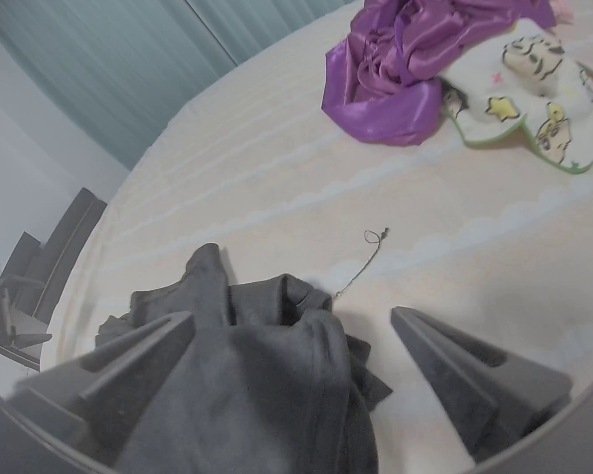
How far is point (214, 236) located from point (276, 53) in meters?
0.780

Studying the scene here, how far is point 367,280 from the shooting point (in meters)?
0.139

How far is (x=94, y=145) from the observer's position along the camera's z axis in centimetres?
160.7

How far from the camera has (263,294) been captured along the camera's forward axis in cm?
14.4

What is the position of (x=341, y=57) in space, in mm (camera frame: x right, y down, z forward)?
(57, -213, 222)

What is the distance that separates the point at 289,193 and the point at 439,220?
0.441 ft

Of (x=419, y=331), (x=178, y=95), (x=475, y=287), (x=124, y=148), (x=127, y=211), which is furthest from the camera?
(x=124, y=148)

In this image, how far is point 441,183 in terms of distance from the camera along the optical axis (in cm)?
14.2

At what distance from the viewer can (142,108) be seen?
4.606 feet

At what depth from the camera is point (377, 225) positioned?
0.154 meters

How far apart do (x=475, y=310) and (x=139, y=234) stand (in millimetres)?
470

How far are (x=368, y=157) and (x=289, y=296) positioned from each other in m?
0.134

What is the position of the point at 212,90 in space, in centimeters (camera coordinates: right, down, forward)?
(-39.0, -66.5, 87.6)

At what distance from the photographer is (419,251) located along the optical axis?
0.130 m

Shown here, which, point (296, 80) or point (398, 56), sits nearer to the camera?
point (398, 56)

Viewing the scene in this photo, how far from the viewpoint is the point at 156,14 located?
2.779 ft

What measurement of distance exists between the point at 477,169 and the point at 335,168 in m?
0.117

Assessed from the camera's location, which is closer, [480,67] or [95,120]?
[480,67]

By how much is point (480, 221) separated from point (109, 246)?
0.641m

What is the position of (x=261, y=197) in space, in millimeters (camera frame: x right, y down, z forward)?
(-37, -42, 237)

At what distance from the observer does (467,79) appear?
0.108 metres

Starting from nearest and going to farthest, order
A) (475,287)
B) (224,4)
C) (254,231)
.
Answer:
(475,287), (254,231), (224,4)

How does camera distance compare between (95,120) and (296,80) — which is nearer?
(296,80)
